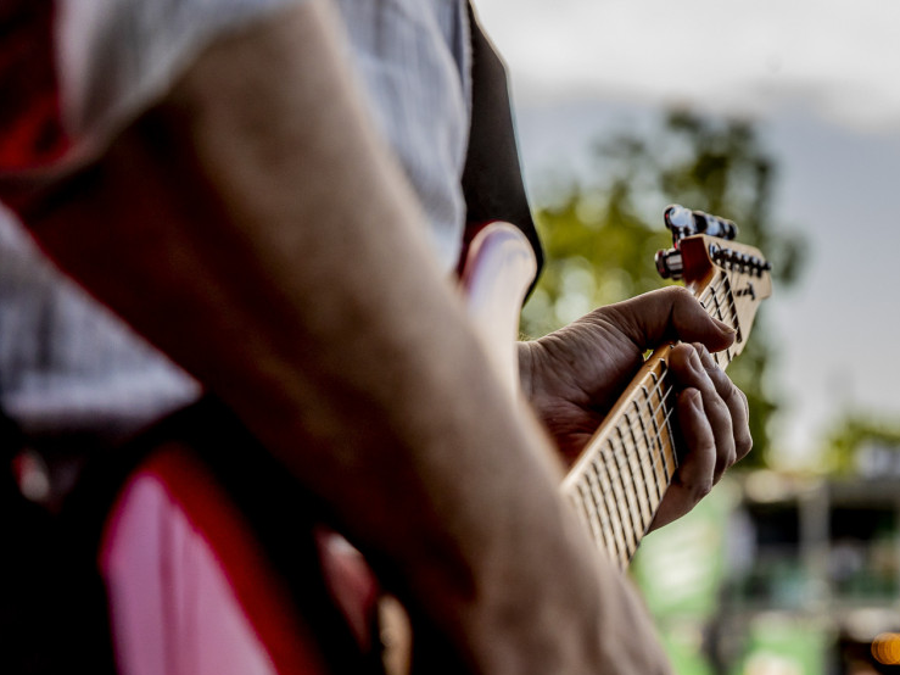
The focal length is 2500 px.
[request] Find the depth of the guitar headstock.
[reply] It's roughly 1.41 meters from the lens.
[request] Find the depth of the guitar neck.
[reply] It's roughly 1.26 meters from the lens.
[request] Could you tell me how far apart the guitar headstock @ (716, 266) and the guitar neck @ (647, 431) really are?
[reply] That's roughly 0.18 meters.
